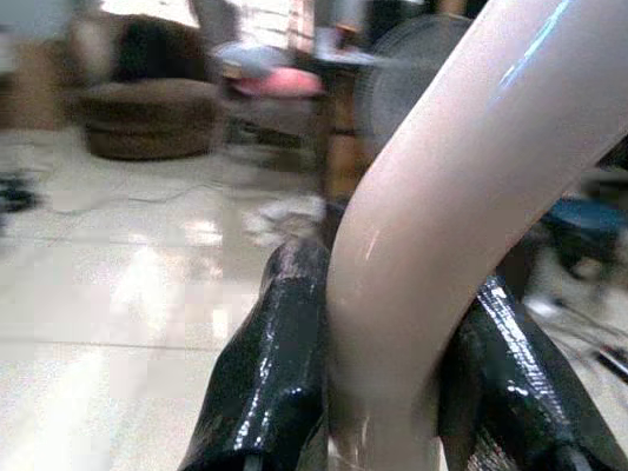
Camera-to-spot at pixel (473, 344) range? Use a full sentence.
The spot at pixel (473, 344) is at a depth of 62 millimeters.
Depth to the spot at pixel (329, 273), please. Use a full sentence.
The distance between the lens and the spot at pixel (329, 273) is 73 millimeters.
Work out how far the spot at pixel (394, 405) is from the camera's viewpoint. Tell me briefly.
The depth of the spot at pixel (394, 405) is 73 millimeters.
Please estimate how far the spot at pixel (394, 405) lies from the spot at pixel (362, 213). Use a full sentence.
The segment joining the spot at pixel (394, 405) and the spot at pixel (362, 213) has a length of 30 millimeters.
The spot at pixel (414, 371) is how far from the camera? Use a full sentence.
Seen from the camera, the spot at pixel (414, 371) lies at a depth of 70 millimeters.
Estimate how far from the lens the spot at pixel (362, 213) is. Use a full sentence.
In this image, the depth of the spot at pixel (362, 213) is roughly 66 millimeters.
